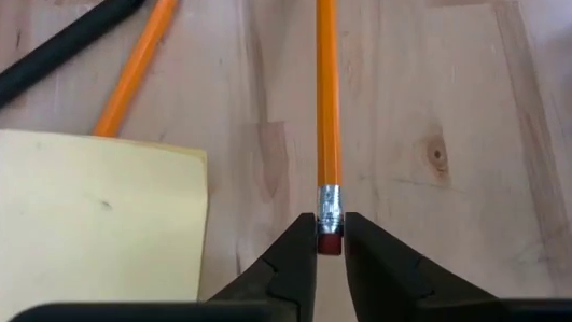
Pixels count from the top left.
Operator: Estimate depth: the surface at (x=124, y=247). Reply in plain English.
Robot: It's roughly 134 mm from the lens.
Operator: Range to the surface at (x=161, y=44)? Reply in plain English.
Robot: Roughly 161 mm.
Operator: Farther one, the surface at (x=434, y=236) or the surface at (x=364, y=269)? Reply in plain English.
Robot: The more distant is the surface at (x=434, y=236).
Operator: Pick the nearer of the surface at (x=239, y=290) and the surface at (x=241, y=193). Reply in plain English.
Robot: The surface at (x=239, y=290) is in front.
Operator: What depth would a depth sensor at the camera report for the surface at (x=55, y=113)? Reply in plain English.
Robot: Estimated at 156 mm.
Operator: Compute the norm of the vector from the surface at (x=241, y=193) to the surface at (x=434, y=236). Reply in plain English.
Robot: About 77 mm, straight-line.
